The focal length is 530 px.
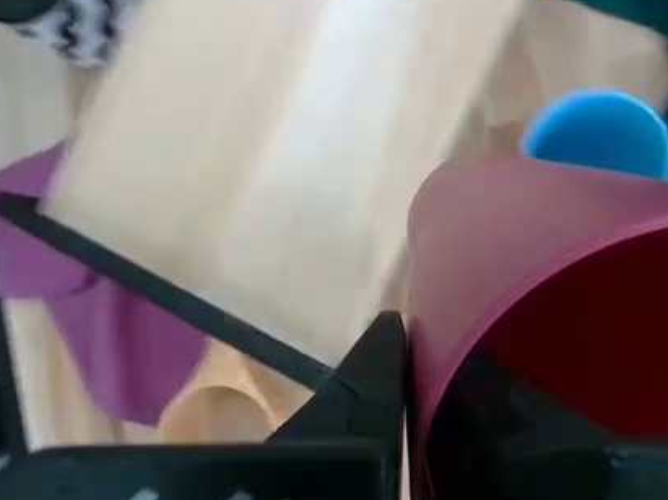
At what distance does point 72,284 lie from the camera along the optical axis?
468mm

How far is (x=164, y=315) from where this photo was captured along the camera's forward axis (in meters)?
0.45

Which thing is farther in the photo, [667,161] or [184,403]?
[184,403]

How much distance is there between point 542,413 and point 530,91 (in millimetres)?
375

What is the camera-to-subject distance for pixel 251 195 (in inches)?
11.12

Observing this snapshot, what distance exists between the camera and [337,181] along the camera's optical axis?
10.67 inches

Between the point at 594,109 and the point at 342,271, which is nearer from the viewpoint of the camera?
the point at 342,271

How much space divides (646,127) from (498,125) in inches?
4.86

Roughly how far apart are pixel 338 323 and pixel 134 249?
0.401 feet

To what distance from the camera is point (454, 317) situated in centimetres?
7.5

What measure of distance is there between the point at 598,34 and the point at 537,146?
14.7cm

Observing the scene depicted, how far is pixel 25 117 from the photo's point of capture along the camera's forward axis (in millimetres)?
495

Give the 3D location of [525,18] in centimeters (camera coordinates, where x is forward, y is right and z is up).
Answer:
(39.3, 14.8, 17.8)

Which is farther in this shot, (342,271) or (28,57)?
(28,57)

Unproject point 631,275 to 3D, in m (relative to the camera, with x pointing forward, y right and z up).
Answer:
(0.129, 0.075, -0.006)

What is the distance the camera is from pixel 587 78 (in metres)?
0.38

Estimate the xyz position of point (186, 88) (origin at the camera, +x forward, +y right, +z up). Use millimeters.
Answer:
(294, -81, 89)

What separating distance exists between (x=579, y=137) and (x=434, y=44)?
13.1 centimetres

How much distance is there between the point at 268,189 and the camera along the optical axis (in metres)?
0.28

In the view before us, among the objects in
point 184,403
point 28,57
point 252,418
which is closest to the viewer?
point 184,403

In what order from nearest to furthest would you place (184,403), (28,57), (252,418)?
(184,403)
(252,418)
(28,57)

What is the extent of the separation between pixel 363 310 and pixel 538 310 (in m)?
0.13

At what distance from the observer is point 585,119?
0.31m
